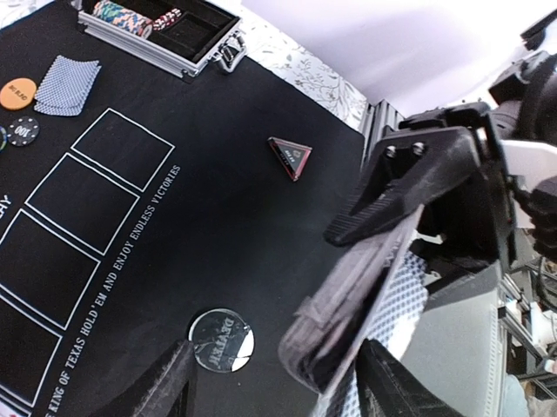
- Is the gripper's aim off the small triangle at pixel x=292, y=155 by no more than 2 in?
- Yes.
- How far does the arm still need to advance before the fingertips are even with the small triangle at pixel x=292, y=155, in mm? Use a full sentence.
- Depth-wise, along the approach, the small triangle at pixel x=292, y=155 lies in front of the fingers by 328 mm.
